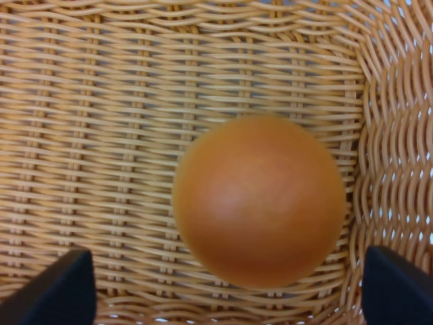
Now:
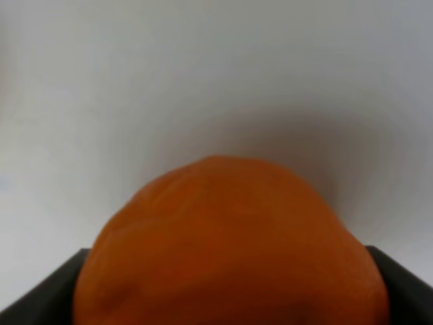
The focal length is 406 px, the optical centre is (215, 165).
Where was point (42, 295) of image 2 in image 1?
on the gripper
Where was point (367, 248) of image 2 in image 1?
on the gripper
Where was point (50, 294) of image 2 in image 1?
on the gripper
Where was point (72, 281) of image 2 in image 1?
on the gripper
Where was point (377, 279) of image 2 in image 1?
on the gripper
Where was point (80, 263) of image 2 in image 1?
on the gripper
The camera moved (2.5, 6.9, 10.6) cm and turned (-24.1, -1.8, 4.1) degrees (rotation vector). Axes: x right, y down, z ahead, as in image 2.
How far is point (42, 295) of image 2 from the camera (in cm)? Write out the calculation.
Same point in image 1: it moves with the camera, so can't triangulate
Estimated depth: about 9.1 cm
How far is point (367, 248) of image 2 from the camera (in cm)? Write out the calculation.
Same point in image 1: it moves with the camera, so can't triangulate
Estimated depth: about 11.5 cm
